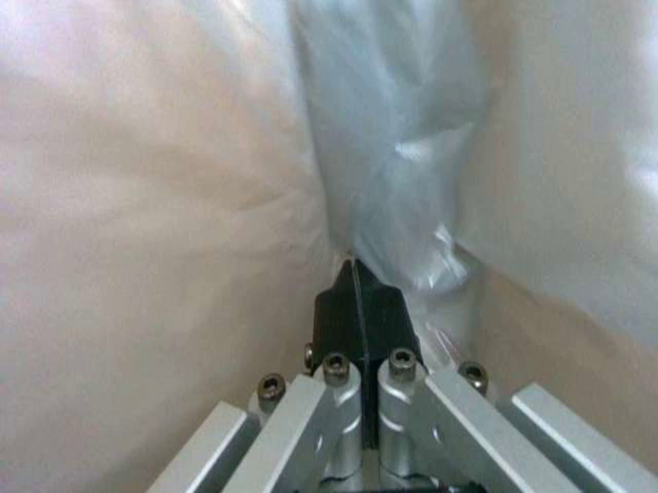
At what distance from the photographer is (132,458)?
276 millimetres

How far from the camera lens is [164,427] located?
0.935 feet

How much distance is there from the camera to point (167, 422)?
0.934 ft

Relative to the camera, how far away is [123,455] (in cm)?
27.1
